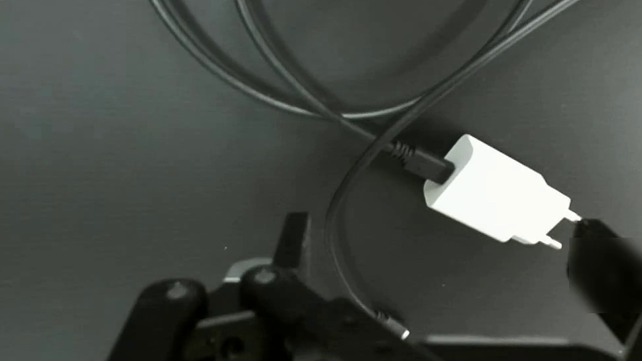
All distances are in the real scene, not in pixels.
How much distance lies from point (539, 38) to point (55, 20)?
0.213 meters

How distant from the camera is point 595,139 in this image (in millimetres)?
243

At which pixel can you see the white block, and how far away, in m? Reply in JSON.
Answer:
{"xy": [498, 192], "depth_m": 0.234}

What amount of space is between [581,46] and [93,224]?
26.2cm

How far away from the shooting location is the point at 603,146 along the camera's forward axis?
0.805ft

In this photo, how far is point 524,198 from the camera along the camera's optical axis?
0.236 m

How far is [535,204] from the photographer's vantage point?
9.36 inches

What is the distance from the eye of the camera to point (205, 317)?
10.9 centimetres

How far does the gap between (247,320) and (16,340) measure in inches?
10.72

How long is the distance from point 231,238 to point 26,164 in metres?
0.107

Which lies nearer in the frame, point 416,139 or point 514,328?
point 416,139

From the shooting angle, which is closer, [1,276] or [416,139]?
[416,139]

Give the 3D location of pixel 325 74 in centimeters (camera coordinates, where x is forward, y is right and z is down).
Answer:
(22.7, 0.2, -4.9)

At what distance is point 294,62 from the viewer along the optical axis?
225mm

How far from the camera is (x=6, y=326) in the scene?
0.308m

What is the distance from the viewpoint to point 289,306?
0.337 ft

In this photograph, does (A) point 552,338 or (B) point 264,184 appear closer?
(B) point 264,184

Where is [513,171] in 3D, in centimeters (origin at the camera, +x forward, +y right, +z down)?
(23.1, 9.4, -0.4)
